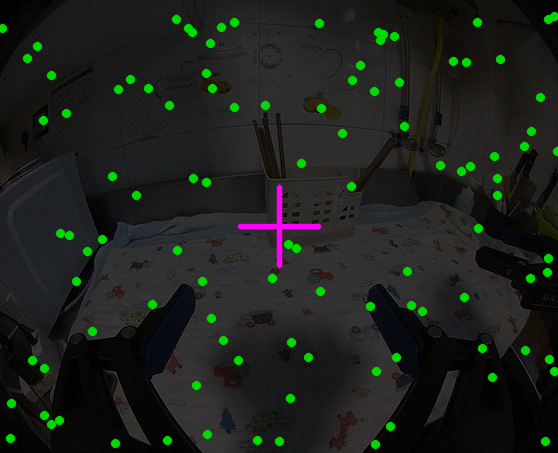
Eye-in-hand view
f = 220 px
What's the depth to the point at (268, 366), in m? 0.217
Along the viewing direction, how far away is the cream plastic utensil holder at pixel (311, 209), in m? 0.393
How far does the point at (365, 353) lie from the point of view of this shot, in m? 0.226
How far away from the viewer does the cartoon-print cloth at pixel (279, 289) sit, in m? 0.329
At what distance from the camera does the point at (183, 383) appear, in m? 0.183
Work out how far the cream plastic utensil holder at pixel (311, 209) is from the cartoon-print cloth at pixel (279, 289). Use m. 0.157
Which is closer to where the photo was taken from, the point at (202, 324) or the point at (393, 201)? point at (202, 324)
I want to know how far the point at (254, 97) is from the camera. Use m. 0.404
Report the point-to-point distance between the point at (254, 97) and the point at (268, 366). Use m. 0.485
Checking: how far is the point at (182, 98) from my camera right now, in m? 0.368
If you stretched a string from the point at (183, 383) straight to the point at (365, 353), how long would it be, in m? 0.229
